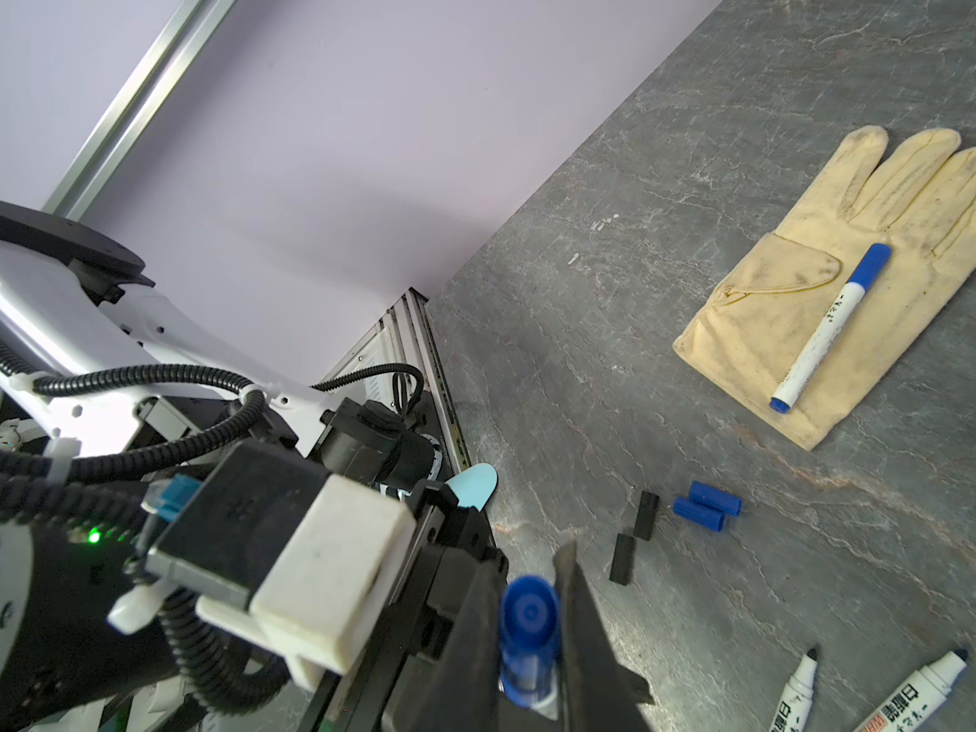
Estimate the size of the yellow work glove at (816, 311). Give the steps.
True size ~ 25.0 cm
Endpoints: (738, 403), (961, 145)
Size in pixels = sqrt((961 - 738)**2 + (403 - 145)**2) = 341 px
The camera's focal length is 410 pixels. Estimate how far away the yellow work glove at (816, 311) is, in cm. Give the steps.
Depth = focal length * true size / size in pixels = 410 * 25.0 / 341 = 30.1 cm
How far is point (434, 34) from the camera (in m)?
0.50
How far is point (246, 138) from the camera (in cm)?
50.0
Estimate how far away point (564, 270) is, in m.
0.51
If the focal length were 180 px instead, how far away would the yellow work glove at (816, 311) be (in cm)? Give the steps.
Depth = focal length * true size / size in pixels = 180 * 25.0 / 341 = 13.2 cm
